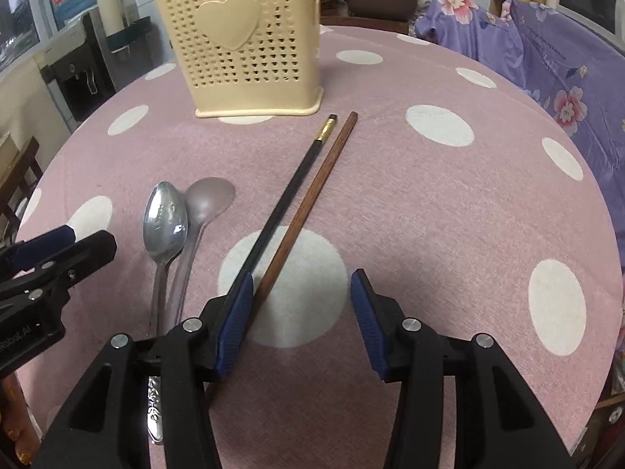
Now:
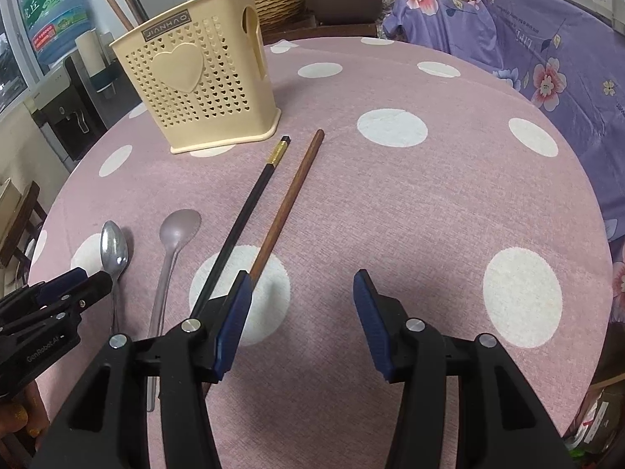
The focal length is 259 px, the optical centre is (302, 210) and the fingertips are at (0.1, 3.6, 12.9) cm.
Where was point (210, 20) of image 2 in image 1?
out of view
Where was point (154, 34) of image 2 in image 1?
out of view
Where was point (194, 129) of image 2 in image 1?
[229, 93]
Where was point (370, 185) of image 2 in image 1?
[425, 179]
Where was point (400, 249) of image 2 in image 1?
[458, 247]
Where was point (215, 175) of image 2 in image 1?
[251, 144]
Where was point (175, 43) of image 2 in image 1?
out of view
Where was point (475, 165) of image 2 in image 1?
[517, 176]
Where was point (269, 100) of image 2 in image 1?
[316, 75]
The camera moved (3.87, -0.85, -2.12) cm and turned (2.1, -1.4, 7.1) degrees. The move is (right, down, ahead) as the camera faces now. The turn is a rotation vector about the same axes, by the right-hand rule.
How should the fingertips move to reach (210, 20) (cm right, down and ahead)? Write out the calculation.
Same point in image 1: out of view, so can't triangulate
Depth by eye ≈ 15.4 cm
Right of the camera ≈ -7.3 cm
Down from the camera ≈ -15.0 cm
Offset = (right, down, depth) − fingertips = (-7.3, -15.0, 15.4) − (0.1, 3.6, 12.9) = (-7.4, -18.6, 2.5) cm
Would closing now pinch that exact spot? no
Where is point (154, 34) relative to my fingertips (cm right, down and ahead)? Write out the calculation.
Same point in image 1: out of view, so can't triangulate
Depth by eye ≈ 15.8 cm
Right of the camera ≈ -13.0 cm
Down from the camera ≈ -15.4 cm
Offset = (right, down, depth) − fingertips = (-13.0, -15.4, 15.8) − (0.1, 3.6, 12.9) = (-13.1, -19.0, 2.9) cm
Would closing now pinch that exact spot? no
